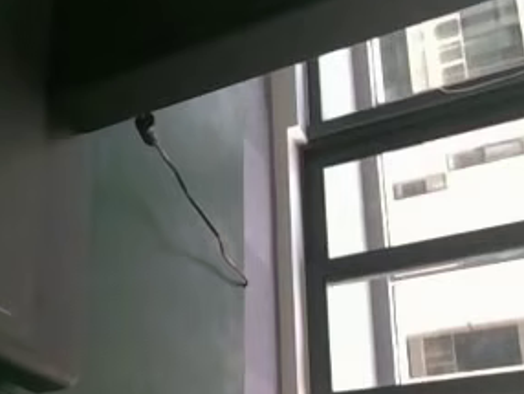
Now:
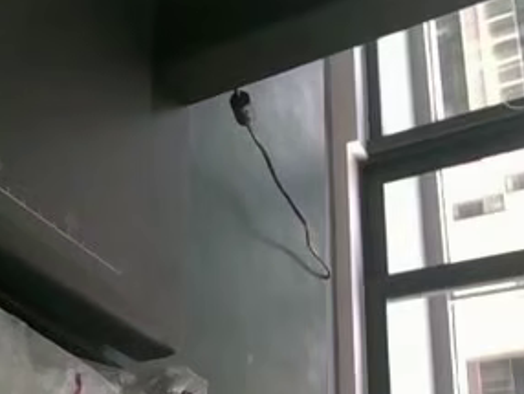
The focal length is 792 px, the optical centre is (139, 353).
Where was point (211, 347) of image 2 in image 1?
[117, 367]
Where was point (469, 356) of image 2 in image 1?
[412, 333]
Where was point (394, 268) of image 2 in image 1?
[334, 252]
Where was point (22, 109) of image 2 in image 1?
out of view
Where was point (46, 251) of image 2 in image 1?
out of view
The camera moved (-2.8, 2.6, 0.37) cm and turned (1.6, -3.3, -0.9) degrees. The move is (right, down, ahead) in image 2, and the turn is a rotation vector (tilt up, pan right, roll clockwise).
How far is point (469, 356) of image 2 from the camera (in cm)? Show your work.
Match in image 1: (412, 333)
Lens distortion: small
Without the rotation = (412, 333) rotated by (-1.6, 3.3, 0.9) degrees = (464, 360)
Parallax in x = 464 - 469 = -5 px, too small to triangulate
Estimated depth ≈ 261.9 cm
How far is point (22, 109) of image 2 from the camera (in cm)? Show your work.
Match in image 1: out of view, so can't triangulate
Estimated depth ≈ 30.4 cm
